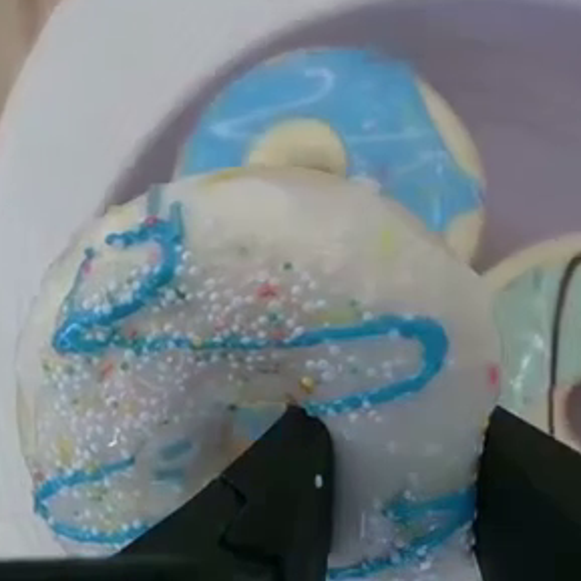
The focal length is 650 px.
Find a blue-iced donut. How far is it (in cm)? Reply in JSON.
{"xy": [340, 121], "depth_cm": 14.5}
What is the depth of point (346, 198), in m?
0.094
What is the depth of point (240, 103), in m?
0.153
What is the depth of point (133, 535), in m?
0.102
